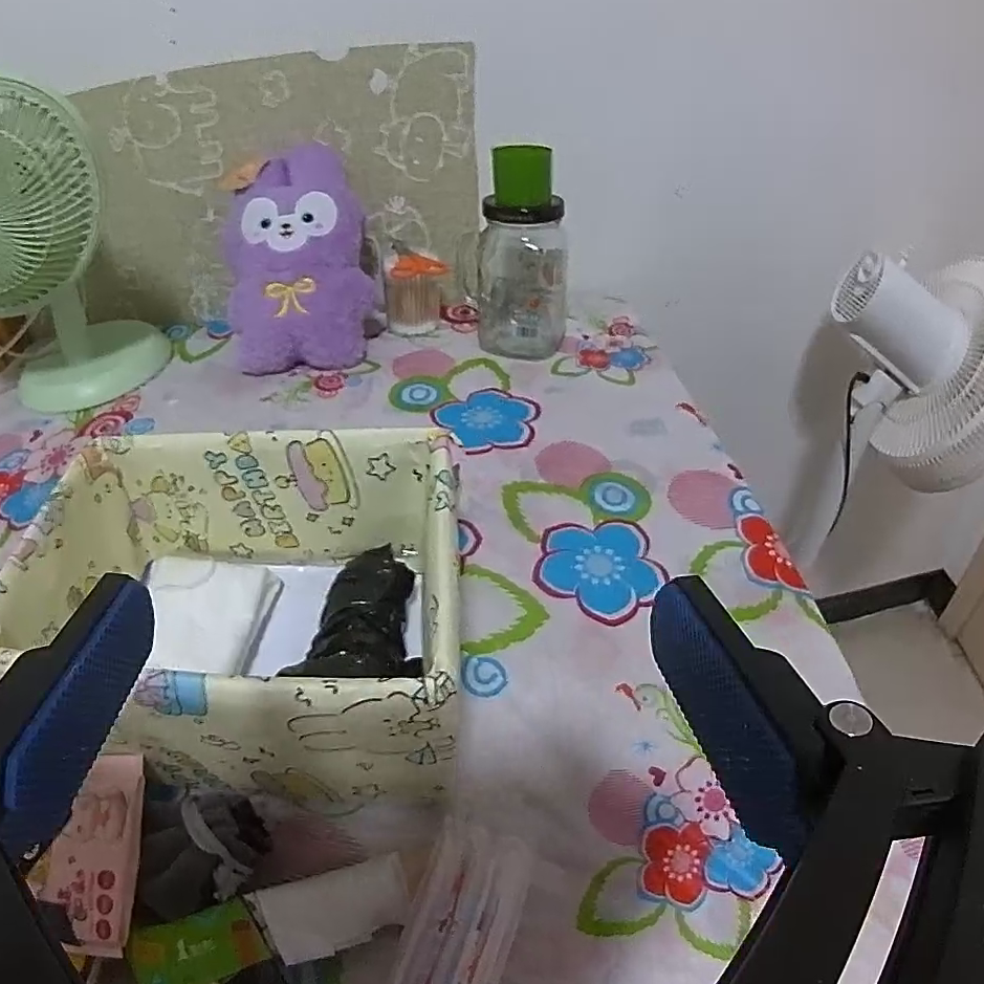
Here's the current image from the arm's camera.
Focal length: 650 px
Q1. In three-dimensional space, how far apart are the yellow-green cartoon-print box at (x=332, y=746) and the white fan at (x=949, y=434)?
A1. 65.9 cm

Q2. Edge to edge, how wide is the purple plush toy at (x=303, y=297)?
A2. 12.3 cm

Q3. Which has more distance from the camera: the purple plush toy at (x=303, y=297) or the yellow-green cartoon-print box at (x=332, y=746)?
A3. the purple plush toy

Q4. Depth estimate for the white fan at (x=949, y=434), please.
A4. 48.5 cm

